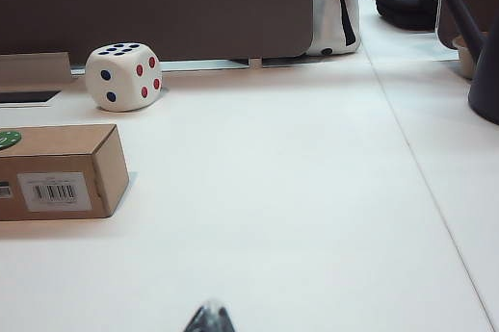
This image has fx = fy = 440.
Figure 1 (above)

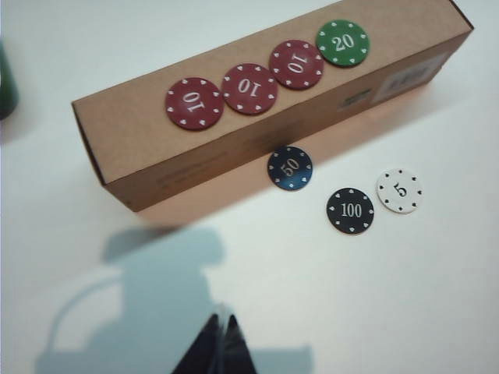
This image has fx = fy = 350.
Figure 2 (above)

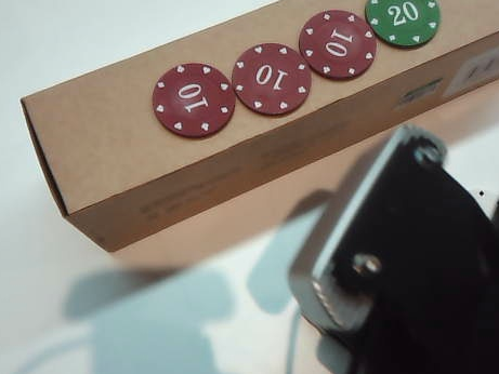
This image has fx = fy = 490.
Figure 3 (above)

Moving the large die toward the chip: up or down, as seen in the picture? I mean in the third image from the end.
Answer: down
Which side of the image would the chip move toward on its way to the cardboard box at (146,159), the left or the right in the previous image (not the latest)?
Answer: left
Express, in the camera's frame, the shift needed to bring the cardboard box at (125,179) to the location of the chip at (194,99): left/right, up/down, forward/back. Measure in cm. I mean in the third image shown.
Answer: right by 2.9, then up by 3.8, then forward by 1.0
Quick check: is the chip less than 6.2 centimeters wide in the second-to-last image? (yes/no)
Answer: yes
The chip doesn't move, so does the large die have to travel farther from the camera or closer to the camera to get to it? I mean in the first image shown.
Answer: closer
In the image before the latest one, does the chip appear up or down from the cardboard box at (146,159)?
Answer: up
